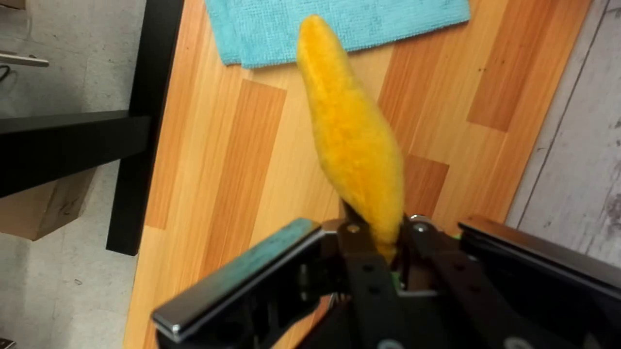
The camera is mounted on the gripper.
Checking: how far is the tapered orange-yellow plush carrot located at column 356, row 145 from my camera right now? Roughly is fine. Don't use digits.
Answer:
Six inches
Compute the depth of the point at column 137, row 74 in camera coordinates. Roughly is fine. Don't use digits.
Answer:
Thirty inches
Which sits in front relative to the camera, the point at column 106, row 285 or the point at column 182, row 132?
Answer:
The point at column 182, row 132
